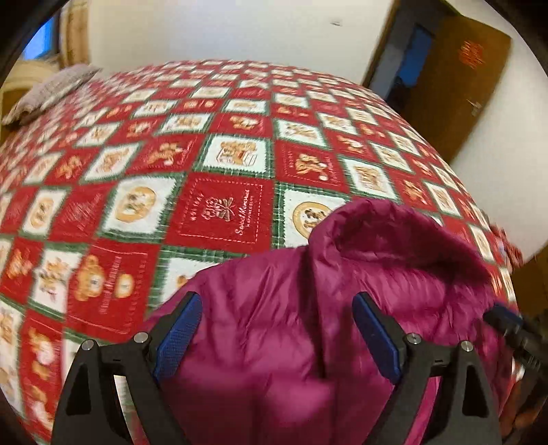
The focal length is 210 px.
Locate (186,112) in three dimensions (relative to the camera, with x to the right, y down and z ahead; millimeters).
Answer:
(-152, -210, 294)

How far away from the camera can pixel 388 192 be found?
26.6 centimetres

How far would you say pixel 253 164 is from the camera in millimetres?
237

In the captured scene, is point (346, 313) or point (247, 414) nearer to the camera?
point (247, 414)

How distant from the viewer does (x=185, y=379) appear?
9.1cm

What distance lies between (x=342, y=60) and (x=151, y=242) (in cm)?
195.8

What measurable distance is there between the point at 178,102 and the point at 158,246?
0.326m

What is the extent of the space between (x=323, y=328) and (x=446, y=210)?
33.7 centimetres

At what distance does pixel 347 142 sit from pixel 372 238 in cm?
23.8

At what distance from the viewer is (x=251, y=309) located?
0.417 ft

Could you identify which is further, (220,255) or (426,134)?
(426,134)

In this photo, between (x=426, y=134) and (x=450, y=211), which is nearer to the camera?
(x=450, y=211)

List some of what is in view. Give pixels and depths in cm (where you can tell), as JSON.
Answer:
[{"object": "brown door", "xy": [456, 75]}, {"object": "magenta puffer jacket", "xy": [301, 308], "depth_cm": 13.4}]

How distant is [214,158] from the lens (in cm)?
23.1

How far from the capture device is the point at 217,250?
16.9cm

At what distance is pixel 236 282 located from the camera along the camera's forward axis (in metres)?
0.132

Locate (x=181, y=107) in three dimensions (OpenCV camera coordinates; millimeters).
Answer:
(-172, -231, 304)

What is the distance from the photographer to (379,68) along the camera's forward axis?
7.054ft
